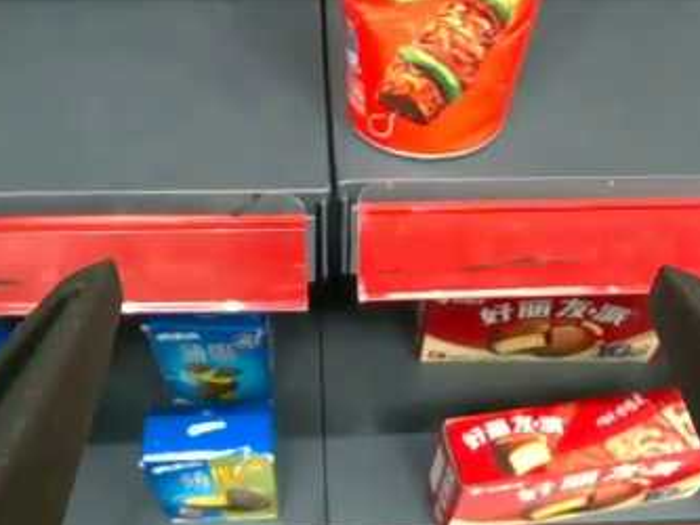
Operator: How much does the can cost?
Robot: Can't tell from the photo.
Operator: If I'm looking through this camera, how far away is pixel [234, 418]? (in metres) Just the number.
Robot: 0.488
Operator: depth of pixel [642, 38]
(in metres) Just the number.
Robot: 0.326
Operator: Give me the range from the camera to pixel [640, 91]. (in metres) Just the number.
Robot: 0.301
Operator: Need the closer of the red can at pixel [440, 34] and pixel [671, 502] to the camera.
Robot: red can at pixel [440, 34]
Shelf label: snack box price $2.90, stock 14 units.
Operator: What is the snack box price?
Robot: The snack box price is $2.90.
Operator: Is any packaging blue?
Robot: Yes, there are blue boxes on the lower left.
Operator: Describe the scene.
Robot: Packaged snacks sit on dark grey shelves with red strips along the front edge. A red can with a picture of skewered food stands on the upper shelf, while blue boxes and red boxes are on the lower level. Dark gripper fingers show at the left and right edges.
